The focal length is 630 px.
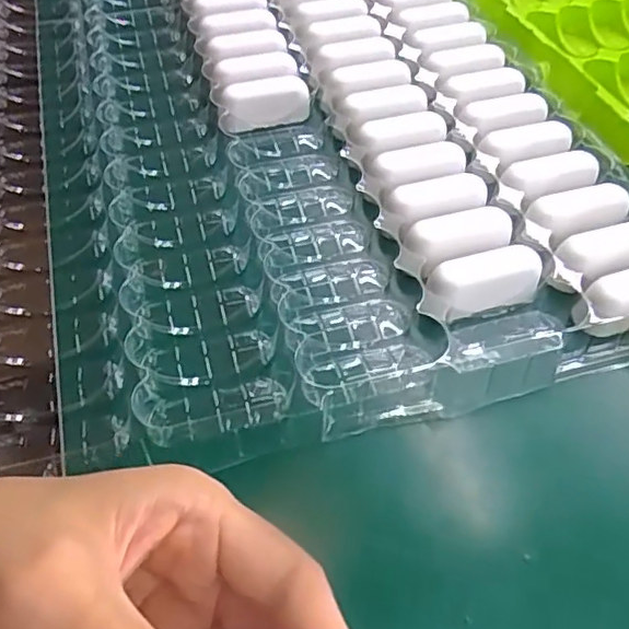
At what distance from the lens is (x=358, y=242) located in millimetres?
373

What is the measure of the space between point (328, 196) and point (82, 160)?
165 millimetres

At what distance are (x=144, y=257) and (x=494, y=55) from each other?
0.943 ft

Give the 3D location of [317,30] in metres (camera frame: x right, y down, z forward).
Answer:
(0.003, -0.216, 0.463)

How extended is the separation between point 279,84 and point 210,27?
0.088m

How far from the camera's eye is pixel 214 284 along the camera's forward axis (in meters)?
0.349

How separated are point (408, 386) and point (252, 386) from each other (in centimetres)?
7.6

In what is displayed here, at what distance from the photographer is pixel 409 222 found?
1.155 ft

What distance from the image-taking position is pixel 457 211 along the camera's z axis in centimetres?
35.3

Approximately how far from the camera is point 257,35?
1.469 feet

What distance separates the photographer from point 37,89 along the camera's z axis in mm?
445

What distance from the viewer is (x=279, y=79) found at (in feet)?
1.376

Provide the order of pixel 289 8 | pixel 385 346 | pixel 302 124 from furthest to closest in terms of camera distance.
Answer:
1. pixel 289 8
2. pixel 302 124
3. pixel 385 346

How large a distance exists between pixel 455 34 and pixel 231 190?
21.4cm

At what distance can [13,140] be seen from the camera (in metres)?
0.406

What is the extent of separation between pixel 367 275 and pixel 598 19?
33.3cm

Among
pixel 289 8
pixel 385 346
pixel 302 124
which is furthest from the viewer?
pixel 289 8

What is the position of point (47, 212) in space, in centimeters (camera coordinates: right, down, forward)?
(-16.4, -6.2, 37.7)

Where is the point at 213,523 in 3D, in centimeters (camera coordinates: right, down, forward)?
(-2.9, 5.9, 18.4)

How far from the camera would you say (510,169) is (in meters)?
0.377

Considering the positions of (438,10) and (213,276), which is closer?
(213,276)

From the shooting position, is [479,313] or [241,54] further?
[241,54]

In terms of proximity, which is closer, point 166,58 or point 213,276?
point 213,276
